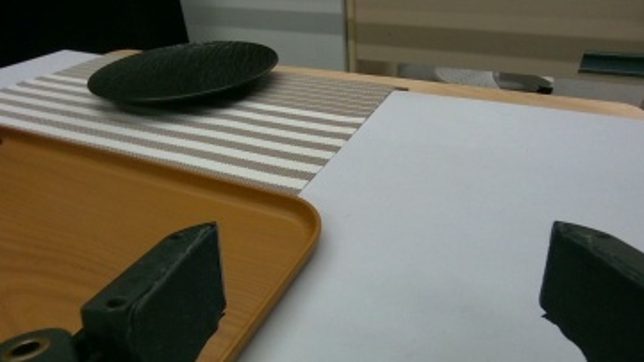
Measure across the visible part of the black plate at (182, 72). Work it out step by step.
Real size ≈ 20.1 cm
Edges: (90, 89), (274, 55)
Apparent size = √((274 − 90)² + (89 − 55)²) = 187 px
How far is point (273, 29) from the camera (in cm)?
151.2
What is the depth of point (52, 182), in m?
0.288
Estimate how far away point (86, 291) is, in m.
0.200
